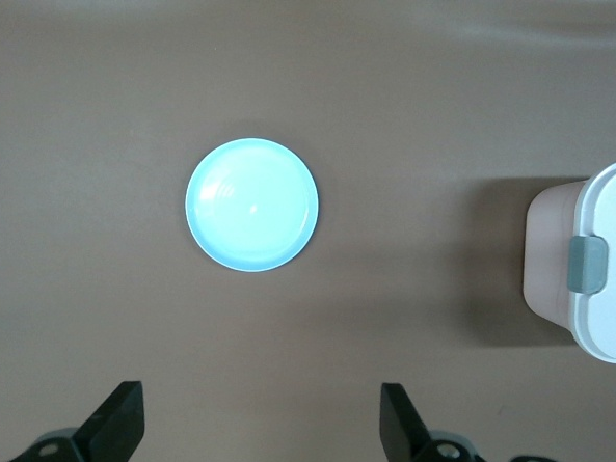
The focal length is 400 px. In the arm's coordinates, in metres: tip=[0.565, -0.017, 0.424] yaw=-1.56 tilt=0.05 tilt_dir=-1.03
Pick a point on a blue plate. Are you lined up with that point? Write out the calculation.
Blue plate: pixel (252, 194)
Where the gripper would land: (266, 278)
Offset right in the picture ≈ -0.017 m
Offset up in the picture ≈ 0.122 m
Picture right, in the arm's axes = (cos(yaw), sin(yaw)) = (cos(-1.56), sin(-1.56)) = (0.011, -1.000)
Picture up, in the arm's axes = (-sin(yaw), cos(yaw)) = (1.000, 0.011)
Move = offset right * picture right + offset up * picture up = -0.017 * (0.011, -1.000) + 0.122 * (1.000, 0.011) = (0.122, 0.018) m
Goal = tip + move = (0.565, -0.017) + (0.122, 0.018) = (0.687, 0.001) m
Length of the move = sqrt(0.122^2 + 0.018^2) = 0.123 m
Lined up (within 0.02 m)? 0.123 >= 0.02, so no
